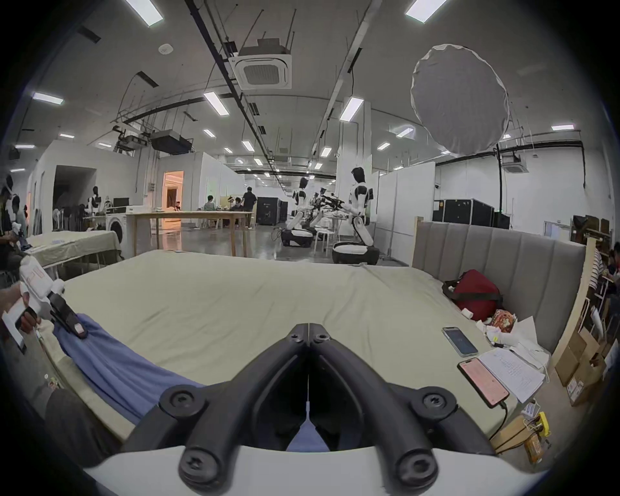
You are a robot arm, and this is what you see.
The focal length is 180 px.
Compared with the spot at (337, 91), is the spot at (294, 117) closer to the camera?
no

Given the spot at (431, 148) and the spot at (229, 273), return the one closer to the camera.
Going with the spot at (229, 273).

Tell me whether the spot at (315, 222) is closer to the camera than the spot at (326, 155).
yes

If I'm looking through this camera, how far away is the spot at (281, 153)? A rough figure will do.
Looks like 754 cm.

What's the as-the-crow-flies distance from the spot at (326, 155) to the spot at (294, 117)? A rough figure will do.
Approximately 201 cm.

